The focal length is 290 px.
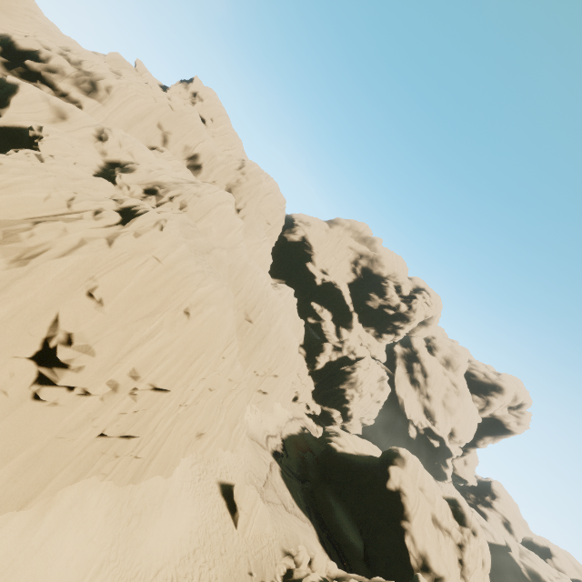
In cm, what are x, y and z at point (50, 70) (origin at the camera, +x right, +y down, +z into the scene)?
(-2463, -2258, 2980)

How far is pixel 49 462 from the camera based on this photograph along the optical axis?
35.0 ft

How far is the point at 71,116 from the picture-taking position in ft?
79.6

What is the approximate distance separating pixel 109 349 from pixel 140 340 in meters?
1.18

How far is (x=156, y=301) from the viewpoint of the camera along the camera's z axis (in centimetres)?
1352

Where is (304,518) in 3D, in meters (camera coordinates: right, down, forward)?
(1.26, 21.82, 27.88)

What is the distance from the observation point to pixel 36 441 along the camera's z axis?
34.6 feet

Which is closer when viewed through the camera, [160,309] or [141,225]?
[160,309]

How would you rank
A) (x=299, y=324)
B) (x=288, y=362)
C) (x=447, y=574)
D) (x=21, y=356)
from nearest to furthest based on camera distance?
(x=21, y=356)
(x=447, y=574)
(x=288, y=362)
(x=299, y=324)

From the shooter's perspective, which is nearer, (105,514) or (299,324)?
(105,514)

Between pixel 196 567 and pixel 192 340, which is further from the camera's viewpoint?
pixel 196 567

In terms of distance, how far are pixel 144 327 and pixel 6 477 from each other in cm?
628

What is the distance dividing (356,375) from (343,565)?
30.7 meters

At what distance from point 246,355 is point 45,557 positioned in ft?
63.2

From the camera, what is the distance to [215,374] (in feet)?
62.7

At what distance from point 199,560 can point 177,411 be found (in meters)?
8.39

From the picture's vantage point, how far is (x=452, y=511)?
31.3m

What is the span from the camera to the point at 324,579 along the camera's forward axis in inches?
784

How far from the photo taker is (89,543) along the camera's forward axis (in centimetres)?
1207

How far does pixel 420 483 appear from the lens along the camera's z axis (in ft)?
103

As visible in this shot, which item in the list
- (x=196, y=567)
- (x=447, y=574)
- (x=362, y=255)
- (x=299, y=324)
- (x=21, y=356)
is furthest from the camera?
(x=362, y=255)

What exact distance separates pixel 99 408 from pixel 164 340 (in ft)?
11.8

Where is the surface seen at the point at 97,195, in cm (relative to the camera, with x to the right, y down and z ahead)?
(-1122, -557, 1689)
